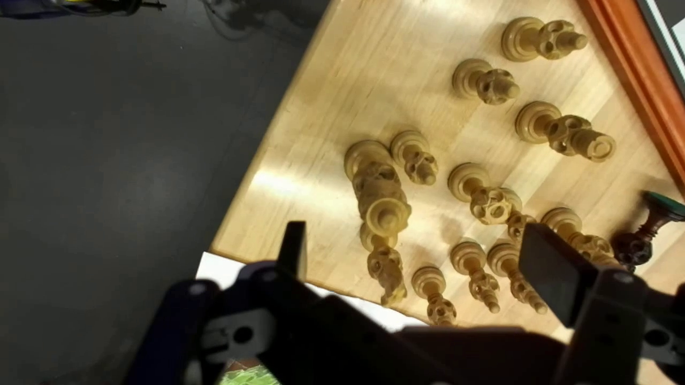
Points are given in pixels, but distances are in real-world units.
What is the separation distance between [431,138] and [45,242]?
5.706 feet

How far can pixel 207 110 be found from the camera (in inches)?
51.98

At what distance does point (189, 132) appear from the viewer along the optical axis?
1349mm

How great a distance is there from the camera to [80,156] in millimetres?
1379

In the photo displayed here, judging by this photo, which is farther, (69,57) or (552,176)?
(69,57)

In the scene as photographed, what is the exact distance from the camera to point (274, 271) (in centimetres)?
11.4

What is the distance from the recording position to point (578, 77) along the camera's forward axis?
0.904 feet

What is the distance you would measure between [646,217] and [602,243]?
82mm

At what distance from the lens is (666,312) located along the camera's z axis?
109 mm

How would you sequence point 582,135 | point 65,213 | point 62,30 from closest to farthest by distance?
point 582,135 → point 62,30 → point 65,213

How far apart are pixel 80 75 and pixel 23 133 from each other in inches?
12.17

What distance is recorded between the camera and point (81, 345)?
171.8 centimetres

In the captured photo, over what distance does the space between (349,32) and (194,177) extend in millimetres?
1272

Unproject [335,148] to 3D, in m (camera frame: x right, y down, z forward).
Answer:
(-0.005, -0.033, 0.295)

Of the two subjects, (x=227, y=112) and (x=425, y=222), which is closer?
(x=425, y=222)

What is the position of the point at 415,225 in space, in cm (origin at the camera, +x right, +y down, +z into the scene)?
(5.9, 2.7, 31.9)

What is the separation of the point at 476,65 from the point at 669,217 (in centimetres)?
18.5

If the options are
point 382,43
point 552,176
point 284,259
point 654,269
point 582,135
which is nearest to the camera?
point 284,259

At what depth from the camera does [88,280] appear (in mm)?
1590

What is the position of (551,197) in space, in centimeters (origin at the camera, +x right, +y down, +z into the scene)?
(16.5, 0.4, 31.0)

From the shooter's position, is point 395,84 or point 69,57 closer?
point 395,84

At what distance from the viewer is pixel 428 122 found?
0.288 meters

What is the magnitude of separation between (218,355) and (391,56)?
22.4 centimetres
